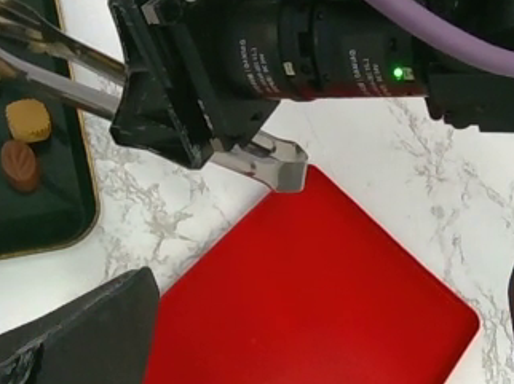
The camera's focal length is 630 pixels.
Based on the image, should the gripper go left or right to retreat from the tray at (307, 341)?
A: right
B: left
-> A
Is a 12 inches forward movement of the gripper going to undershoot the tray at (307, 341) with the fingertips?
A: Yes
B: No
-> B
